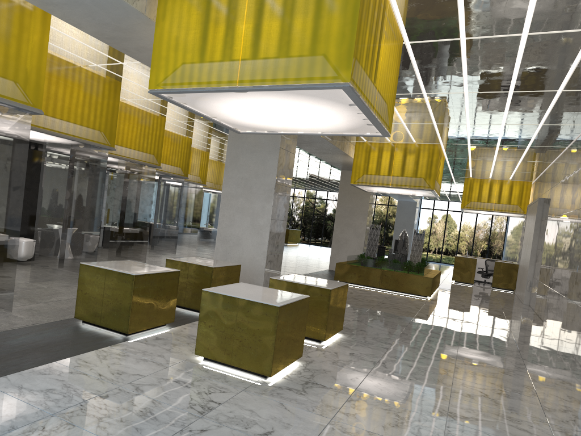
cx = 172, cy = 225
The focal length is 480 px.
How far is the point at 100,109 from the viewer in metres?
13.9

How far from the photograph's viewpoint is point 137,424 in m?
5.27

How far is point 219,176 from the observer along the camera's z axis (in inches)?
1349

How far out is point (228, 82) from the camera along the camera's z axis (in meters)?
6.86

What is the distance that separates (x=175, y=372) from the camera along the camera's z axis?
23.2 ft

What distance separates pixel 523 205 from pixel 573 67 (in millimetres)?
19726

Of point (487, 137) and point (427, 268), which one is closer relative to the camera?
point (487, 137)

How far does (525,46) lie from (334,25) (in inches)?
189

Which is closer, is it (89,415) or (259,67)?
(89,415)

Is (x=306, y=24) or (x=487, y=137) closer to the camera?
(x=306, y=24)

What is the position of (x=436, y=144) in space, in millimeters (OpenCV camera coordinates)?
(9984, -3057, 18310)

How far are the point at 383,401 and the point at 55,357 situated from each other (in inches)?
187

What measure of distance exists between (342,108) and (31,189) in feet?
37.2

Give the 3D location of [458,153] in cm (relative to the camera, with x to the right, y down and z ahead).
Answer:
(1167, -293, 1975)

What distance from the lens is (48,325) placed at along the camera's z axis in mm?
8754

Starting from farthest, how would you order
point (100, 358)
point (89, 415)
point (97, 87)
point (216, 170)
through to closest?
point (216, 170), point (97, 87), point (100, 358), point (89, 415)

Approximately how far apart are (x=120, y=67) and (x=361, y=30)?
7928mm

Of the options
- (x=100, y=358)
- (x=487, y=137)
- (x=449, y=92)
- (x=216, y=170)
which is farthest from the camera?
(x=216, y=170)

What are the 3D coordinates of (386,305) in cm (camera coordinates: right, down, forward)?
(699, 261, 1588)

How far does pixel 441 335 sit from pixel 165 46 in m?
9.85

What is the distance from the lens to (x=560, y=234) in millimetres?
15253

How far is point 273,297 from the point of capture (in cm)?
769

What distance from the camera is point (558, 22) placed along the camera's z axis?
744 cm
